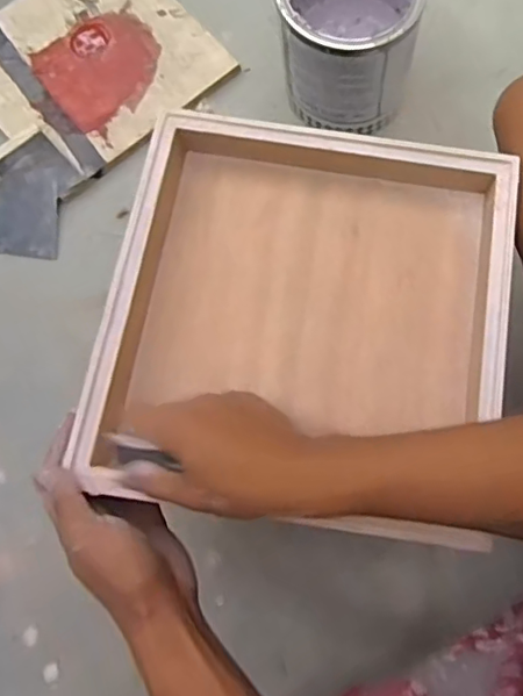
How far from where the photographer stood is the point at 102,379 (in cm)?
52.8

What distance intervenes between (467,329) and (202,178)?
0.906 ft

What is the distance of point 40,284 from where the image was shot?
82.0cm

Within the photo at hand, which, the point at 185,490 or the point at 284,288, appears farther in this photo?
the point at 284,288

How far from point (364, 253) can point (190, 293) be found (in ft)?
0.51

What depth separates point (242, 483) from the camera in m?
0.44

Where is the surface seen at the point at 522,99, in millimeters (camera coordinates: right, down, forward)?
(227, -217, 510)

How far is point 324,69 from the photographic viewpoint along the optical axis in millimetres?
669

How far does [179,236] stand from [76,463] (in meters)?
0.20

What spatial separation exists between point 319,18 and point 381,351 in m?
0.46

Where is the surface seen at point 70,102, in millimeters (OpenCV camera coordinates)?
(-246, -322, 840)

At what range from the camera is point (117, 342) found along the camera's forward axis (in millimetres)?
531

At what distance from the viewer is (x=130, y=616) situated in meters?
0.47

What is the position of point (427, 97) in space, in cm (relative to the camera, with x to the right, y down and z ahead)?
(21.9, -33.5, 79.6)

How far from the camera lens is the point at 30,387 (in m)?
0.81

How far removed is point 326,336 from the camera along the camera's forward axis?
0.55 m

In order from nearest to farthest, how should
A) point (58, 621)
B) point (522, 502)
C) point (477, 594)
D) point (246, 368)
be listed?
point (522, 502)
point (246, 368)
point (477, 594)
point (58, 621)

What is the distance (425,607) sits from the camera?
0.73m

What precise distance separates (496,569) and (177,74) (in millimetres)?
711

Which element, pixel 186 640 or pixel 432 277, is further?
pixel 432 277

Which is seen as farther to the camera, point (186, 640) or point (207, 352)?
point (207, 352)

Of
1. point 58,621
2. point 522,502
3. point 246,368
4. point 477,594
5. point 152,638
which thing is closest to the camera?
point 522,502

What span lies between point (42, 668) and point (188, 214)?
1.660 feet
